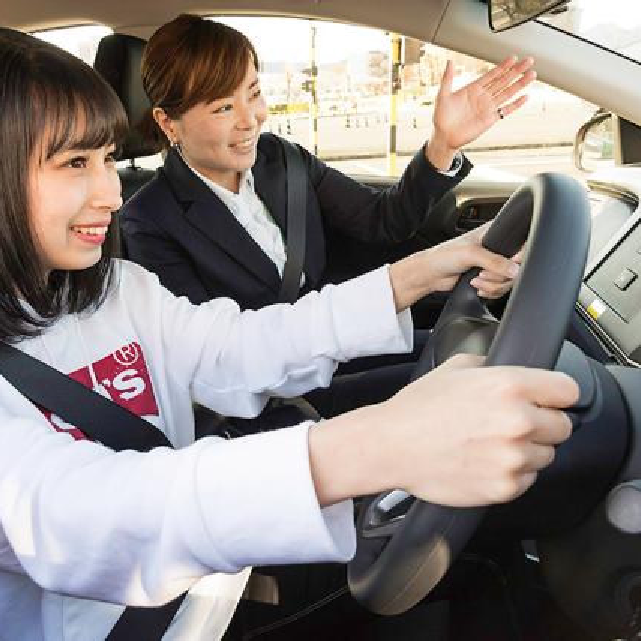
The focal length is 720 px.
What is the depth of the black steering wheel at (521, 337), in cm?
63.2
